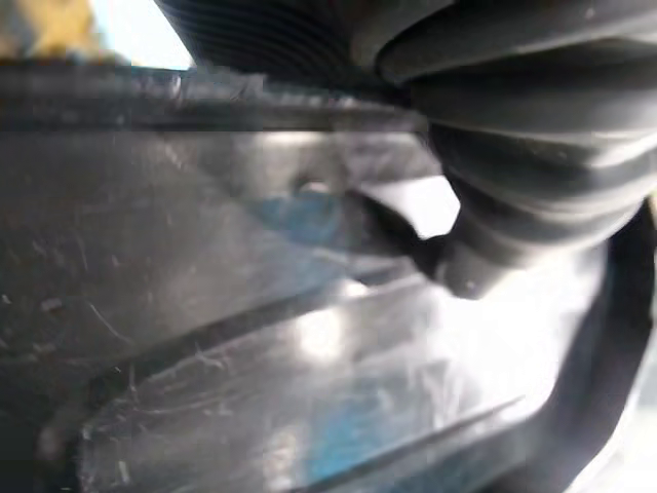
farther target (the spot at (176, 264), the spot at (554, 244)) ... the spot at (176, 264)
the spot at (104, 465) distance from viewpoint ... 9.6 centimetres
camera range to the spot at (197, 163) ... 9.4 centimetres
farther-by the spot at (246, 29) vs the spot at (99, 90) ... 2.2 centimetres
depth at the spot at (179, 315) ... 10.0 centimetres
